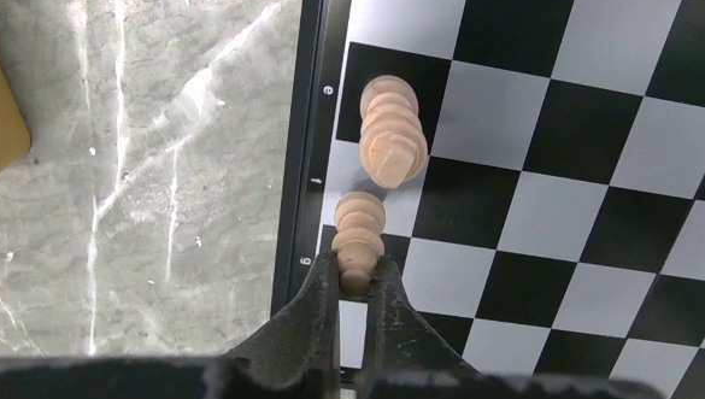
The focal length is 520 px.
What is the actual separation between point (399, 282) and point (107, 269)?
14.8 cm

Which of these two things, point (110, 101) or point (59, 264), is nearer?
point (110, 101)

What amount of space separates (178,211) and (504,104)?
4.96 inches

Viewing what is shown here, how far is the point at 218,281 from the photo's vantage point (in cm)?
21.6

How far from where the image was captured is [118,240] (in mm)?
210

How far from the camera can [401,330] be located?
3.52 inches

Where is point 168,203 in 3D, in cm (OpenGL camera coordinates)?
(-7.0, -0.1, -20.2)

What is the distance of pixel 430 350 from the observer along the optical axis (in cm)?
8.1

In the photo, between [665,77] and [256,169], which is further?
[256,169]

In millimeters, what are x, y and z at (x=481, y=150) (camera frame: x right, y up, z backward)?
(43, 16, -170)

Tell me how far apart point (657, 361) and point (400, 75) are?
16.0 centimetres

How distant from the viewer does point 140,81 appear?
18.2 cm

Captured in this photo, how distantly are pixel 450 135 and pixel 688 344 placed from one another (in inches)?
5.38

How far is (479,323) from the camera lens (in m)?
0.201

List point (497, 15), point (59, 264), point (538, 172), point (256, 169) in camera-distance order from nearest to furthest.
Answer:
point (497, 15)
point (538, 172)
point (256, 169)
point (59, 264)

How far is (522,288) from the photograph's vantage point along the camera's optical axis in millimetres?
193

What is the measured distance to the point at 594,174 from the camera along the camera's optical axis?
0.172 meters

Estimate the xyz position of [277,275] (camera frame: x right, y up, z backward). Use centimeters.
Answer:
(-2.7, -2.8, -19.6)

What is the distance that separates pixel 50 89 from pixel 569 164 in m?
0.179

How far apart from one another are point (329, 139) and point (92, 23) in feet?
0.282

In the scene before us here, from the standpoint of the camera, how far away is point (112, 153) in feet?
0.637

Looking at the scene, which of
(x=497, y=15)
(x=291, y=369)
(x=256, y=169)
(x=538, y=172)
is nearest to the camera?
(x=291, y=369)

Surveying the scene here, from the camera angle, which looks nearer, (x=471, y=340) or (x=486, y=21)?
(x=486, y=21)
